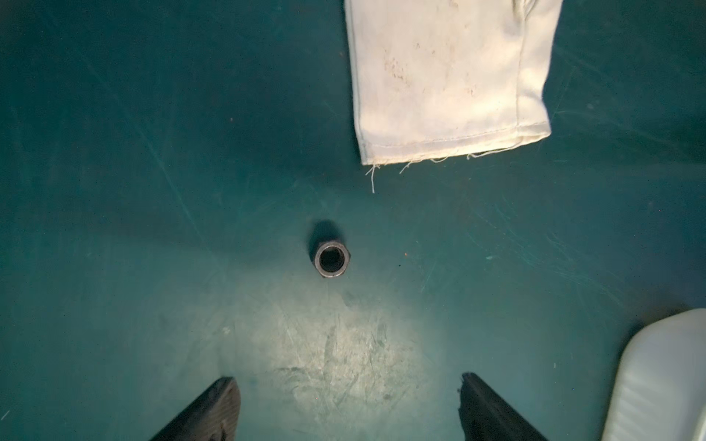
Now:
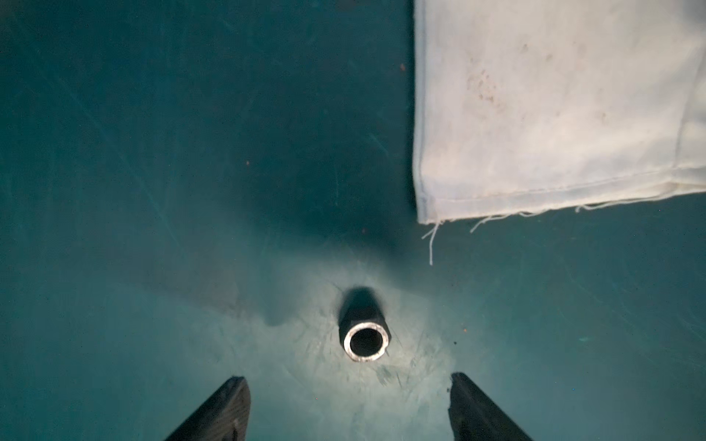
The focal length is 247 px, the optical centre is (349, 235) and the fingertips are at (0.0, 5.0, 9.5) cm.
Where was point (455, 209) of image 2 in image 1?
[386, 152]
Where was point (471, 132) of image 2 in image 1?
[391, 99]
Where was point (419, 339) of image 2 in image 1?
[372, 262]
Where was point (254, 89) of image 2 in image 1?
[235, 64]
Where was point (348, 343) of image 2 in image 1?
[318, 260]
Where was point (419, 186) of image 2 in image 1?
[360, 136]
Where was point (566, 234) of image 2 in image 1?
[464, 176]
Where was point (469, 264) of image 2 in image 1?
[401, 199]
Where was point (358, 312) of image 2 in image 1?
[323, 238]
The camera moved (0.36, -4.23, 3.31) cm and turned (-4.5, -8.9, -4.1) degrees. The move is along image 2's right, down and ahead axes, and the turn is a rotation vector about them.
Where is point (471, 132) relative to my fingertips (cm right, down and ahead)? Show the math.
Same point in image 1: (391, 99)
Lens distortion: small, but non-square pixels can throw off triangulation
Depth by eye ≈ 9.4 cm
Right of the camera ≈ 4.7 cm
Down from the camera ≈ -3.7 cm
Offset = (right, down, depth) - fingertips = (4.7, -3.7, 9.4) - (0.0, 5.0, 9.5) = (4.7, -8.7, -0.1) cm
Between the fingers? no
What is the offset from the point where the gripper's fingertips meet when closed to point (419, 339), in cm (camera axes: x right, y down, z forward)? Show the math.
Same point in image 1: (372, 262)
Lens distortion: small
With the camera's turn undone = (372, 262) rotated by (4.5, 8.9, 4.1) degrees = (410, 246)
Shift in y = 246 - 339 = -93 px
Pixels from centre = 246 - 235 = 11 px
Depth = (focal length * move down - pixels from centre * move ahead) / shift = (247 * (-4.23) - 11 * 3.31) / (-93) = (-1044.81 - 36.41) / (-93) = -1081.22 / (-93) = 11.6 cm
Right of the camera ≈ 3.3 cm
Down from the camera ≈ 4.5 cm
Offset = (right, down, depth) - fingertips = (3.3, 4.5, 11.6) - (0.0, 5.0, 9.5) = (3.3, -0.5, 2.1) cm
Between the fingers? no
